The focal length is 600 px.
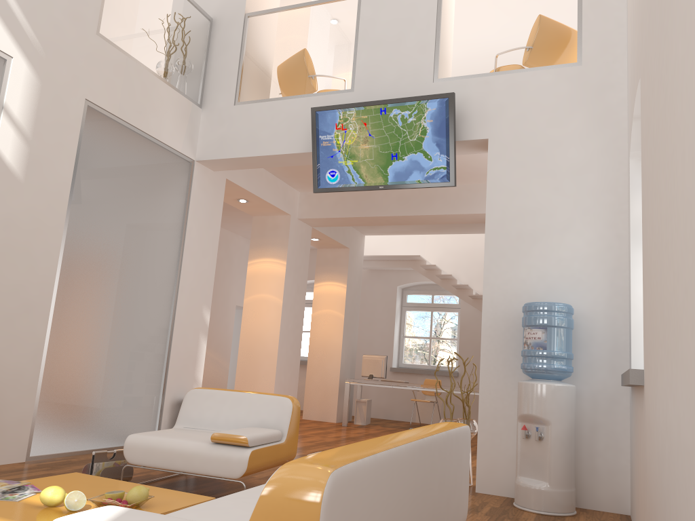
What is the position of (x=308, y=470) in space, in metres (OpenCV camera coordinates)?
(-0.09, 0.49, 1.40)

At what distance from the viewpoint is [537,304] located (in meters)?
4.49

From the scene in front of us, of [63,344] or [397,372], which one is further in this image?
[397,372]

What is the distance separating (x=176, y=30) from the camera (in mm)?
6283

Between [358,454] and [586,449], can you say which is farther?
[586,449]

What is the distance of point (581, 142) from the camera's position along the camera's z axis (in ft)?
16.5

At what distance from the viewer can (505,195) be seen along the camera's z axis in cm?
518

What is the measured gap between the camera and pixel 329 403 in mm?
10179

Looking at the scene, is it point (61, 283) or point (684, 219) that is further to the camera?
point (61, 283)

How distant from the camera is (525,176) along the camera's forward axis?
203 inches

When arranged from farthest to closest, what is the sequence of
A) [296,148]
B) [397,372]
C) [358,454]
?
[397,372] → [296,148] → [358,454]

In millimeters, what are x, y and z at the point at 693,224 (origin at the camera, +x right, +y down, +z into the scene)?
(848, -87, 1476)

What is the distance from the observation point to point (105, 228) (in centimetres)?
539

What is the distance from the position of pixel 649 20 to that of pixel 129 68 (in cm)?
451

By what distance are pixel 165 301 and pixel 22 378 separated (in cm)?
173

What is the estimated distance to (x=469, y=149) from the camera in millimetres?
5629

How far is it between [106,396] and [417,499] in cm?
410

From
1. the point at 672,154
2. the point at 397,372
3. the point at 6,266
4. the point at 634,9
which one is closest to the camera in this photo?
the point at 672,154

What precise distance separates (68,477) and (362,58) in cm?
450

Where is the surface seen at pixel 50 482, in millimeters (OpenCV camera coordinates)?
(-1619, 1212, 3281)

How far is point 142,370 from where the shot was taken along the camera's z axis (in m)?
5.82

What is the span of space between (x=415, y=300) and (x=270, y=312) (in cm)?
634

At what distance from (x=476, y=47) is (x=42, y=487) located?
4.87 m
